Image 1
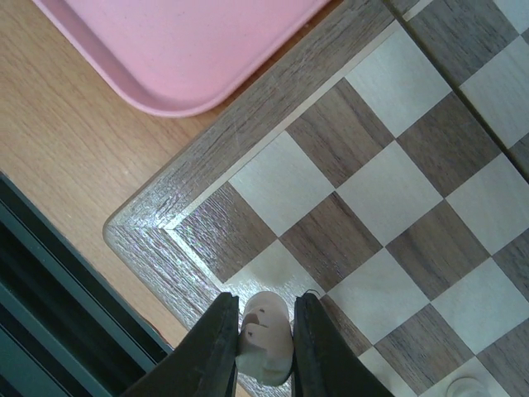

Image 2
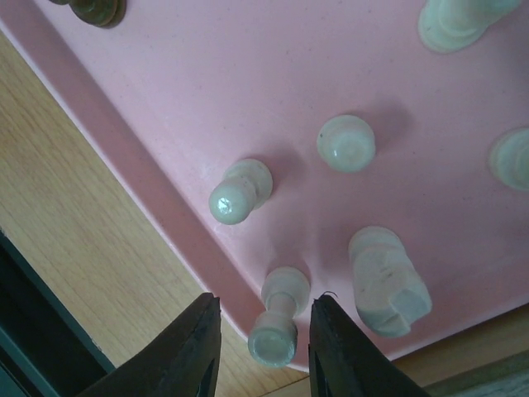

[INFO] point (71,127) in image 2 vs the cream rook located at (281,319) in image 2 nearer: the cream rook located at (281,319) in image 2
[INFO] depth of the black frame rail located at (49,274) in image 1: 0.18 m
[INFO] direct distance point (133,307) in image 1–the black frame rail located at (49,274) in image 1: 0.06 m
